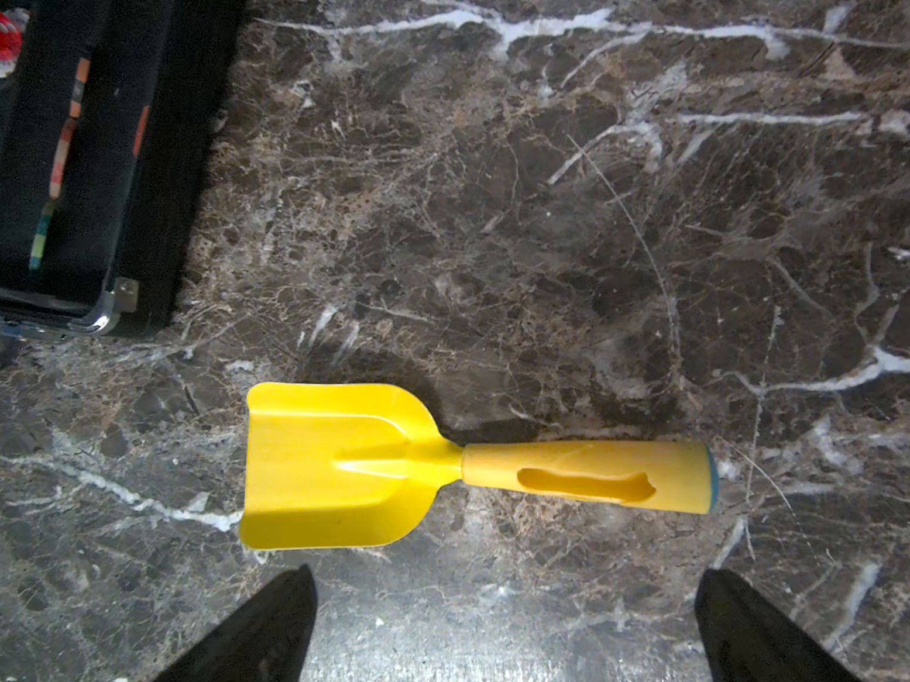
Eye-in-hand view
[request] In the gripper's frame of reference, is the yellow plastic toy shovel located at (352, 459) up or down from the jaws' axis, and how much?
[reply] down: 3.5cm
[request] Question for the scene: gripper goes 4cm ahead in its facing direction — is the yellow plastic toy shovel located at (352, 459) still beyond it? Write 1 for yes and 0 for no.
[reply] 1
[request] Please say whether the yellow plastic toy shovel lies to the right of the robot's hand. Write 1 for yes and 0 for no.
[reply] 0
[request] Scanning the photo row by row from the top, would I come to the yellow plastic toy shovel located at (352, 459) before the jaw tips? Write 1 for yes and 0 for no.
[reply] 1
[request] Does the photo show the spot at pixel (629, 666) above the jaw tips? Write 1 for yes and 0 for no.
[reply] 0
